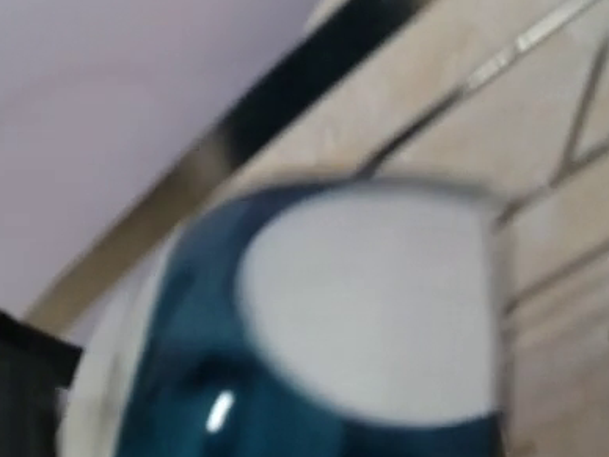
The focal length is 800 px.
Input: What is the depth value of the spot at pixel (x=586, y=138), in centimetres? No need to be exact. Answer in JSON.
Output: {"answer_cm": 23}
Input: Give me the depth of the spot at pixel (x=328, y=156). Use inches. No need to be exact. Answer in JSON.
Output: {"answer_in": 13}
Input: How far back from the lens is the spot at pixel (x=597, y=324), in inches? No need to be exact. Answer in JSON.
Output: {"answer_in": 8}
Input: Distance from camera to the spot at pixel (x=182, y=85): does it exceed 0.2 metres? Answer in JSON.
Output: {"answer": true}
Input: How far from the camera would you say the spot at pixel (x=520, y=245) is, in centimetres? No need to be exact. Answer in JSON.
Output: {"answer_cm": 24}
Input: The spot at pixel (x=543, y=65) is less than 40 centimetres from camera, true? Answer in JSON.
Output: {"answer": true}
